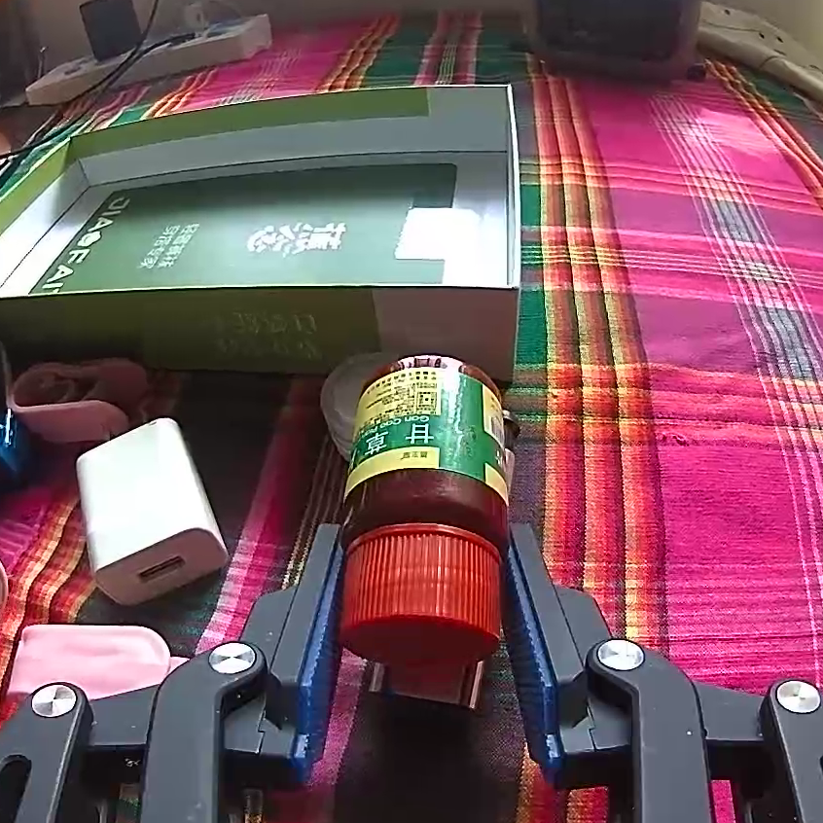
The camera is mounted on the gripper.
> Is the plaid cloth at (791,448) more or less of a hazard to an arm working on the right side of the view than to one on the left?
more
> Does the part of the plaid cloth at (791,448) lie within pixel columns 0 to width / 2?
no
